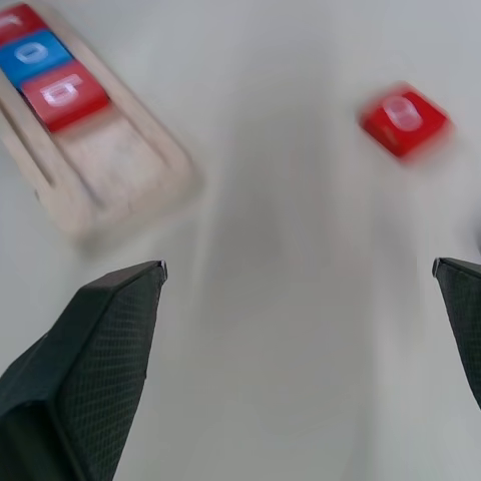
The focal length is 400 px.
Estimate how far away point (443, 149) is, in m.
0.178
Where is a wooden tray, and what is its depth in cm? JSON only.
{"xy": [113, 165], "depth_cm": 18.1}
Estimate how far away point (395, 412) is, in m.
0.126
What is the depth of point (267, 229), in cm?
16.4
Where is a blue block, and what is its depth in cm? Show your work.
Position in the image: (26, 57)
Endpoints: (3, 70), (58, 40)
Size in pixels = √((58 - 3)² + (70 - 40)²) = 63 px
True size ≈ 3.2 cm
Distance = focal length × true size / size in pixels = 400 × 3.2 / 63 = 20.3 cm
